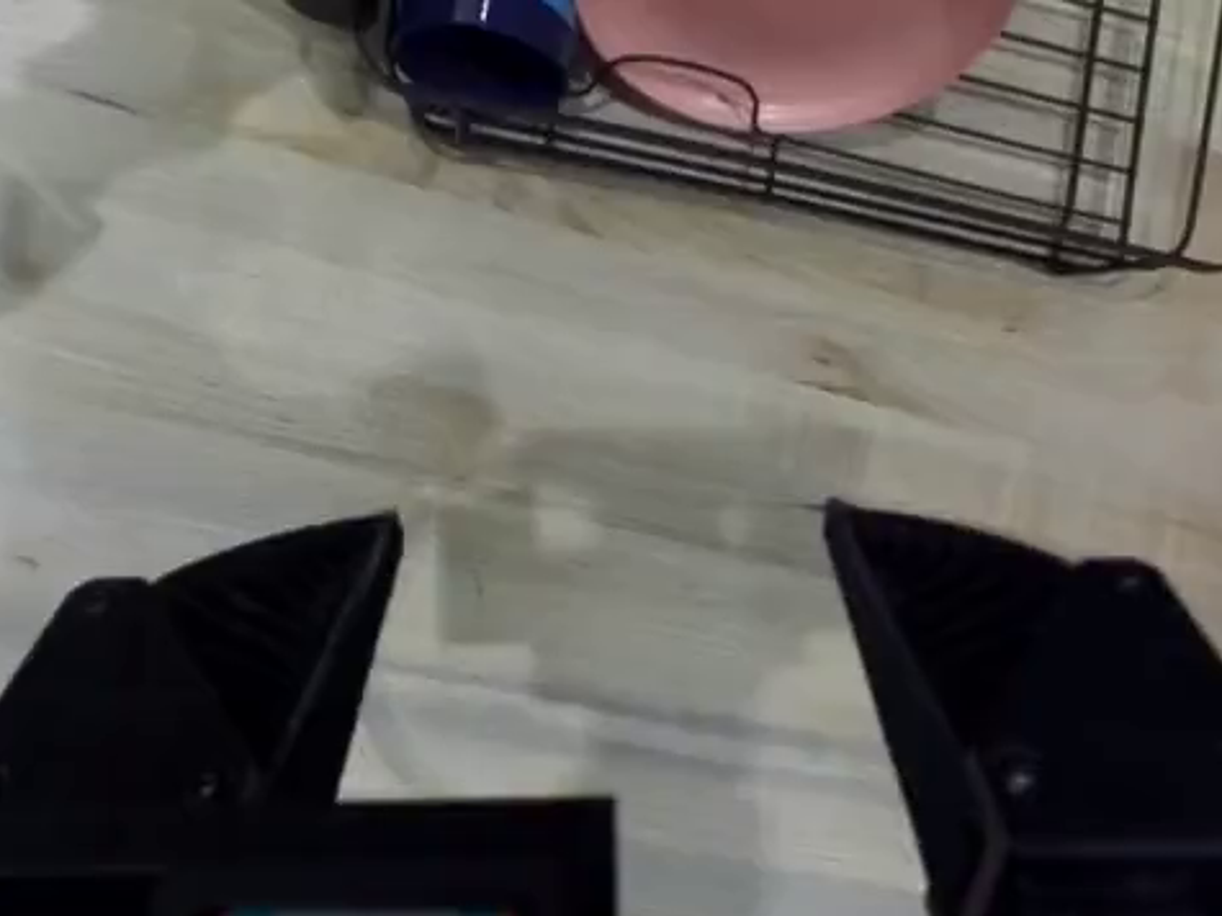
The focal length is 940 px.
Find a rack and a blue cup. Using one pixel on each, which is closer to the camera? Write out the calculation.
Rack: pixel (1027, 168), depth ~ 48.5 cm
Blue cup: pixel (482, 50), depth ~ 40.7 cm
Depths: 40.7 < 48.5
Closer: blue cup
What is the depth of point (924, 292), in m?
0.48
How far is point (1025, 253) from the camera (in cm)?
47.9
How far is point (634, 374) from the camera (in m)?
0.46
